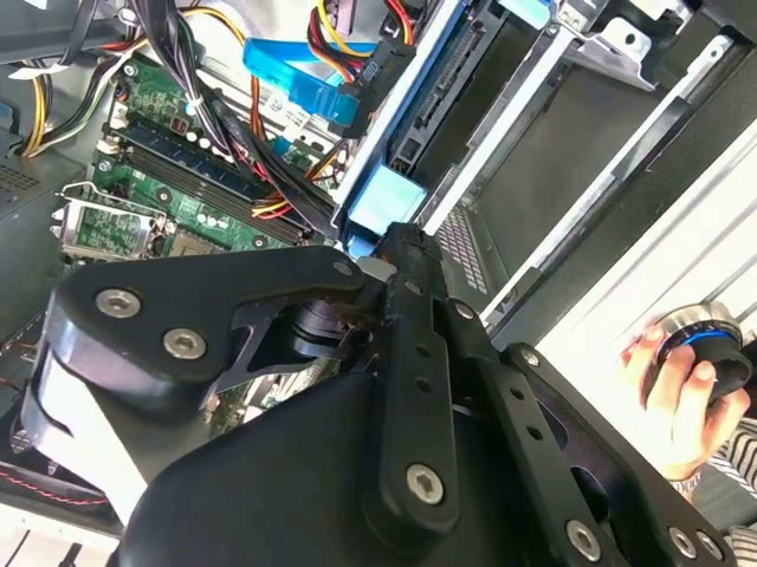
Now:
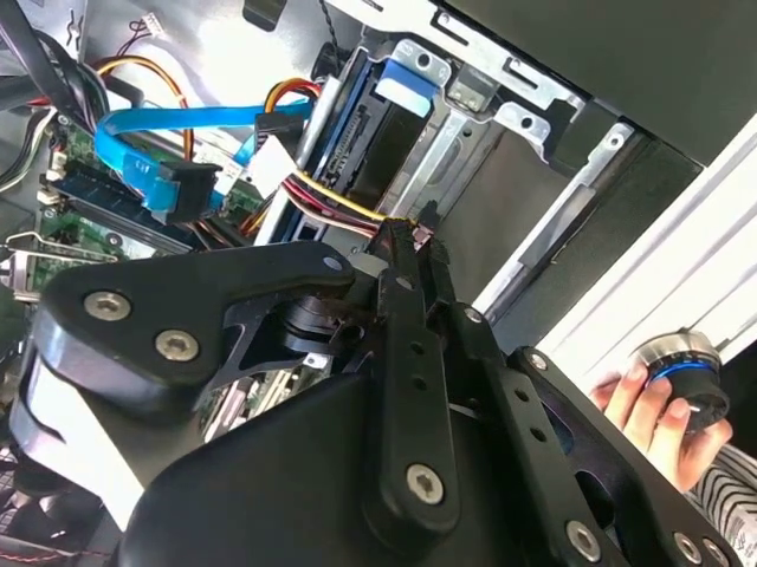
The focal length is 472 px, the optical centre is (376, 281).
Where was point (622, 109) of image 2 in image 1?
[728, 17]
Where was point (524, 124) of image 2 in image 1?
[628, 40]
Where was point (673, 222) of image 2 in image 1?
[701, 193]
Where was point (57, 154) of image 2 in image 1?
[118, 105]
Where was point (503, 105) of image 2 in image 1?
[612, 20]
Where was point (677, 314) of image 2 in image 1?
[699, 286]
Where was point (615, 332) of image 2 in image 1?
[640, 303]
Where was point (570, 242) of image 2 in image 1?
[664, 151]
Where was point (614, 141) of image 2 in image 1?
[713, 53]
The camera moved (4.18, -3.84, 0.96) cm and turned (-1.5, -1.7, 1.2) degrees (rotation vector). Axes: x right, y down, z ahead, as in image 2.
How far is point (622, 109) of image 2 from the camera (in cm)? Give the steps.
Same point in image 1: (728, 17)
Lens distortion: small
With the camera's turn undone = (728, 17) rotated by (1.5, 1.7, -1.2) degrees = (750, -14)
Disparity in x = 750 − 622 = 128 px
Pixels from centre = 750 − 376 = 374 px
Depth = (focal length × move right − pixels from centre × move ahead) / disparity = (472 × 4.18 − 374 × 0.96) / 128 = (1972.96 − 359.04) / 128 = 1613.92 / 128 = 12.6 cm
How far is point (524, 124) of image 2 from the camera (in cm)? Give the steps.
Same point in image 1: (628, 40)
Lens distortion: small
With the camera's turn undone = (628, 40) rotated by (1.5, 1.7, -1.2) degrees = (645, 14)
Disparity in x = 645 − 524 = 121 px
Pixels from centre = 645 − 376 = 269 px
Depth = (focal length × move right − pixels from centre × move ahead) / disparity = (472 × 4.18 − 269 × 0.96) / 121 = (1972.96 − 258.24) / 121 = 1714.72 / 121 = 14.2 cm
